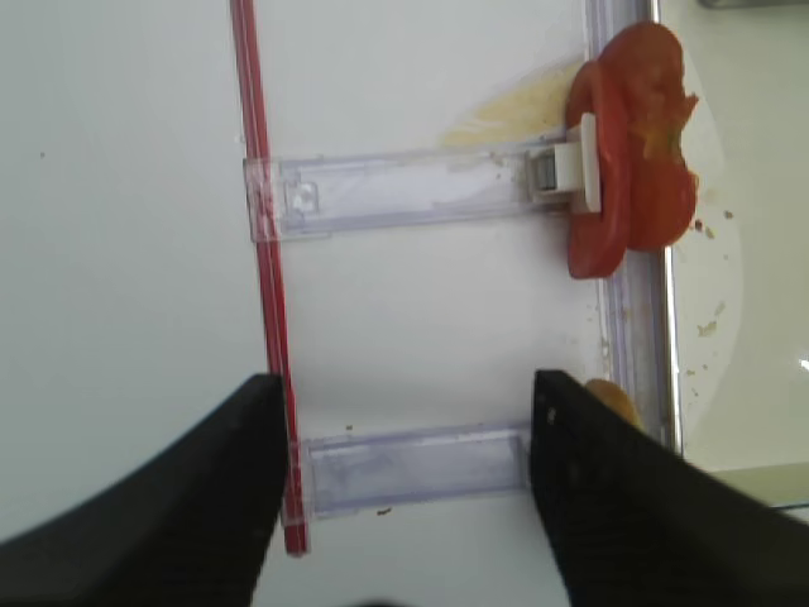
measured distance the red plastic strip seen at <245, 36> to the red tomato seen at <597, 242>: 186 millimetres
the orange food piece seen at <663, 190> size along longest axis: 36 millimetres
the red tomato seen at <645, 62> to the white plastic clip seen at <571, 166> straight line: 49 millimetres
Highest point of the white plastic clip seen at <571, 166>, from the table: 50 millimetres
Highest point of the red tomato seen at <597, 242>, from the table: 53 millimetres
